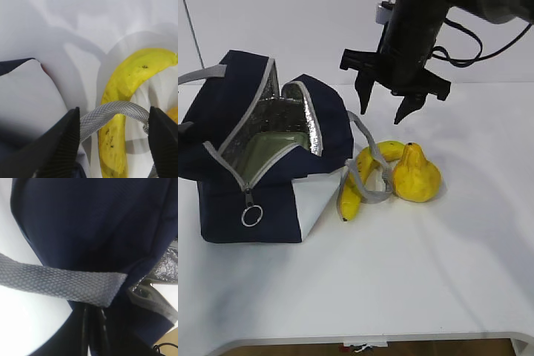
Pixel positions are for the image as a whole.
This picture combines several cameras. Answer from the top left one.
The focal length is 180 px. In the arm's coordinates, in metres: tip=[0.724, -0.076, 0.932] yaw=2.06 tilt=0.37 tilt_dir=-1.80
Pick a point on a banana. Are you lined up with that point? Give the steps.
Banana: at (123, 85)
Where the gripper would land: (129, 96)
Error right in the image ≈ -0.006 m
Error up in the image ≈ 0.011 m
Image right, in the arm's axes = (cos(yaw), sin(yaw)) = (cos(2.06), sin(2.06)) = (-0.470, 0.883)
Image up, in the arm's axes = (-sin(yaw), cos(yaw)) = (-0.883, -0.470)
Move = error right · image right + error up · image up = -0.006 · (-0.470, 0.883) + 0.011 · (-0.883, -0.470) = (-0.007, -0.010) m
New position = tip + move = (0.724, -0.076) + (-0.007, -0.010) = (0.717, -0.086) m
Distance to move = √((-0.007)² + (-0.010)²) = 0.012 m
Lined up (within 0.02 m)? 0.012 < 0.02, so yes
